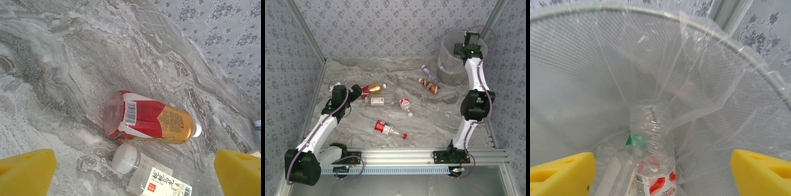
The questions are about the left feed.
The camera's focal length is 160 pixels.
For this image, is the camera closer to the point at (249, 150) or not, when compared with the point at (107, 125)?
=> no
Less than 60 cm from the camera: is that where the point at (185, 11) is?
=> yes
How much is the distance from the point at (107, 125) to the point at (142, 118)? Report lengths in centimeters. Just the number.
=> 5.5
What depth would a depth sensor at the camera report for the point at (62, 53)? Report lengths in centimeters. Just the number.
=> 25.7
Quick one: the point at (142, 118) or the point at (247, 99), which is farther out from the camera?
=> point at (247, 99)
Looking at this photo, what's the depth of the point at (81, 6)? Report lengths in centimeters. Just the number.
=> 30.5
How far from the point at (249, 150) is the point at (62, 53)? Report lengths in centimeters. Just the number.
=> 54.7
